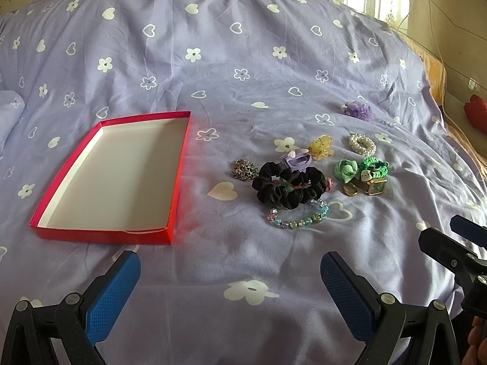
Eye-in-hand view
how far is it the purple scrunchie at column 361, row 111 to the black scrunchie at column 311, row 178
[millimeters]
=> 324 mm
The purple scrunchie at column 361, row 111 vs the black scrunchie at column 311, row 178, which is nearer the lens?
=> the black scrunchie
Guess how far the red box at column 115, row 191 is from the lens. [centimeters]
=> 27.9 cm
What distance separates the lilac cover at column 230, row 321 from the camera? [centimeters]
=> 12.7 cm
